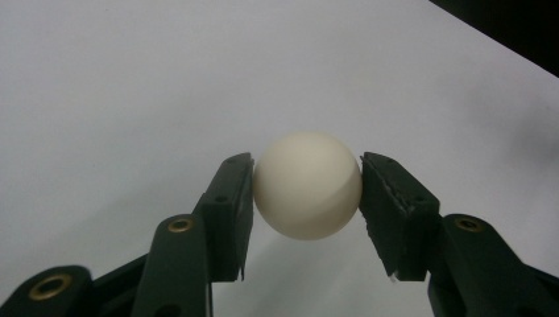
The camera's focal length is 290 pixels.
In camera coordinates, the spot at [315, 245] has a depth of 0.178m.
Out of the spot at [493, 217] and the spot at [83, 208], closest to the camera is the spot at [83, 208].
The spot at [208, 77] is at a depth of 0.239m.
In this photo, of the spot at [342, 262] and the spot at [386, 152], the more distant one is the spot at [386, 152].
